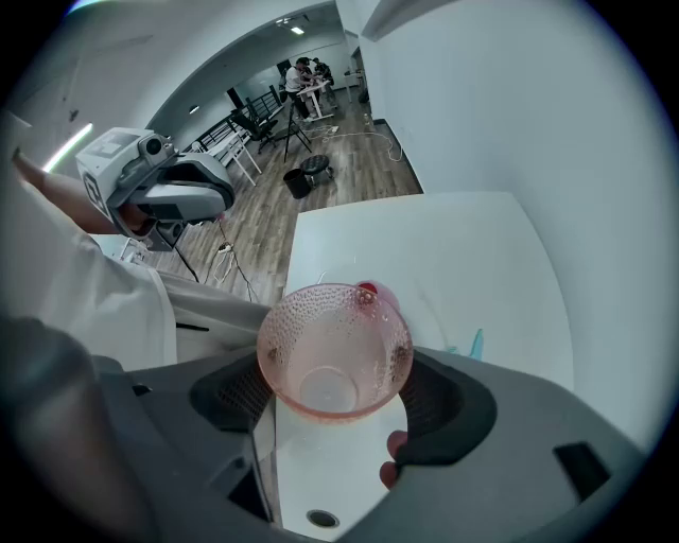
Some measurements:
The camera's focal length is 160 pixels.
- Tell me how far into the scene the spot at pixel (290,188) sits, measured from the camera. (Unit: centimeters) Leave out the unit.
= 163
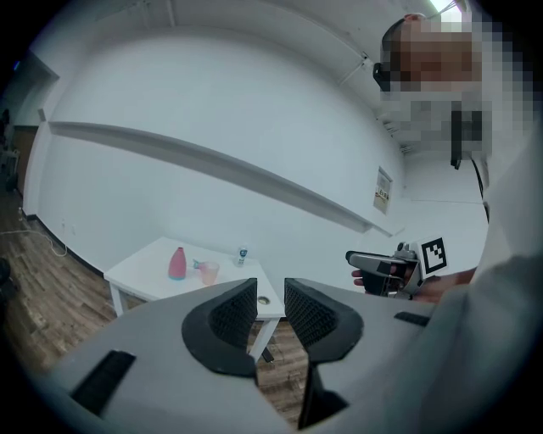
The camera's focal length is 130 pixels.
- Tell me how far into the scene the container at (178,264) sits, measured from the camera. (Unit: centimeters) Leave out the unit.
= 49
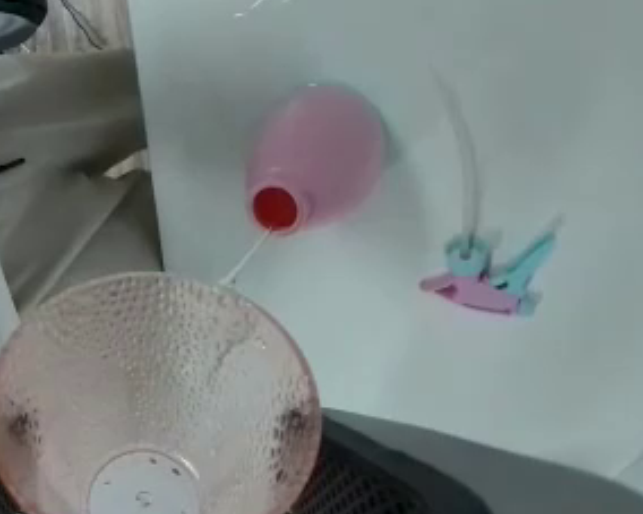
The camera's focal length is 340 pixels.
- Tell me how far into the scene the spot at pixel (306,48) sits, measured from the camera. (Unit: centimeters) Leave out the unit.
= 25
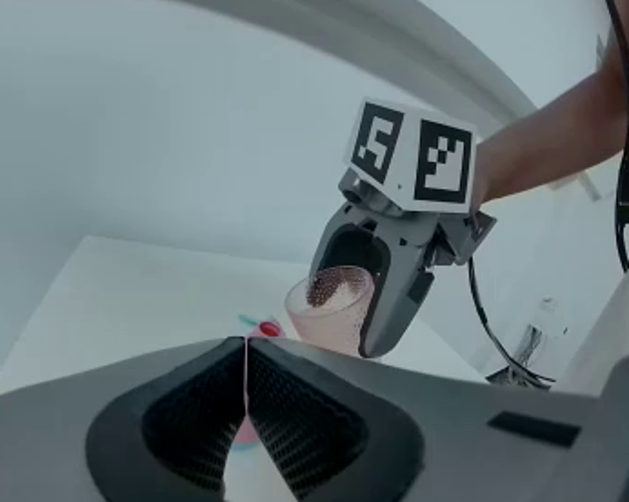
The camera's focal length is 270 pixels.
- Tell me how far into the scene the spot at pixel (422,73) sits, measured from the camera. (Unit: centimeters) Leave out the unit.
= 76
